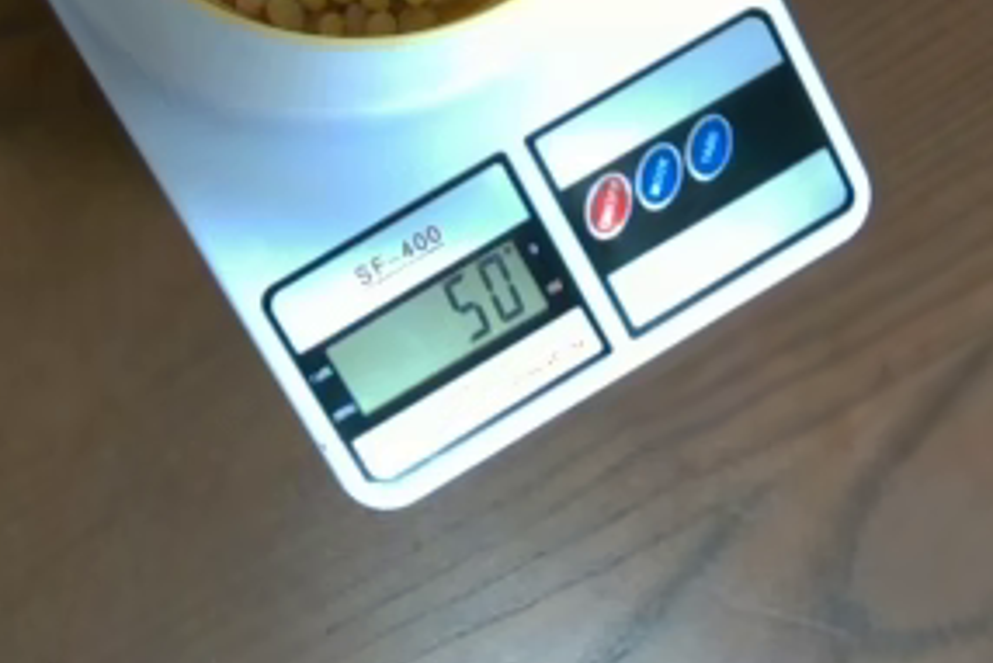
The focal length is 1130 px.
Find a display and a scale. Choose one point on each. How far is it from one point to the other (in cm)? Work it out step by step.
Display: at (480, 300), depth ≈ 27.1 cm
Scale: at (487, 206), depth ≈ 26.8 cm
Offset in the image plane ≈ 2.2 cm
Depth offset = 27.1 - 26.8 = 0.3 cm
Total distance = √(offset in the image plane² + depth offset²) = √(2.2² + 0.3²) = 2.2 cm
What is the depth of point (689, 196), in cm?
27.5
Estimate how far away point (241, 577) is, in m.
0.285
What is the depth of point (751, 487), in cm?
29.5
